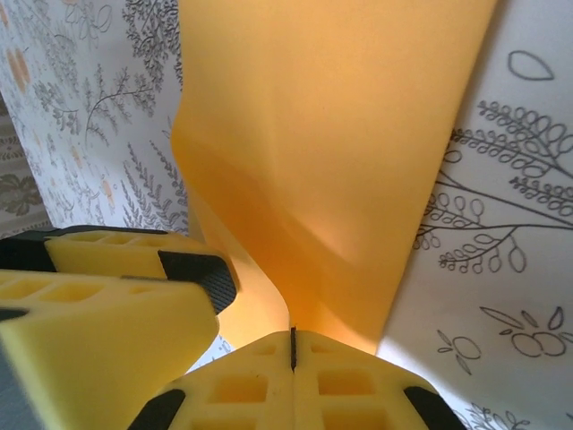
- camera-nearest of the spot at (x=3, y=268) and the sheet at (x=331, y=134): The sheet at (x=331, y=134)
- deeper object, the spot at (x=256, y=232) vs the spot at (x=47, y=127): The spot at (x=47, y=127)
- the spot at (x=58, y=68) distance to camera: 0.22 m
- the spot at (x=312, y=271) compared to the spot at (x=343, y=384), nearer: The spot at (x=343, y=384)
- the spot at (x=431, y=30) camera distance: 0.06 m
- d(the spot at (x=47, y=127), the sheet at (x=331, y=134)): 0.32 m
